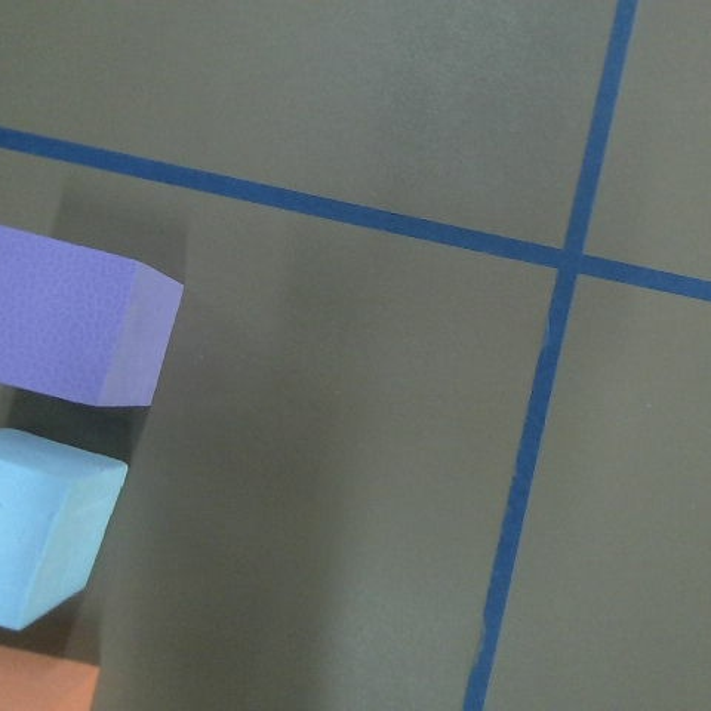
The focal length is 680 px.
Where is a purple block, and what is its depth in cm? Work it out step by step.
Location: (67, 316)
Edge pixels: (48, 395), (87, 248)
Size in pixels = sqrt((87 - 48)^2 + (395 - 248)^2) = 152 px
True size: about 6.0 cm
Distance from the camera = focal length * true size / size in pixels = 680 * 6.0 / 152 = 26.8 cm
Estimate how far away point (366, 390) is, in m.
0.33
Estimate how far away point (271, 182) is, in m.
0.34
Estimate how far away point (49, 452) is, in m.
0.30
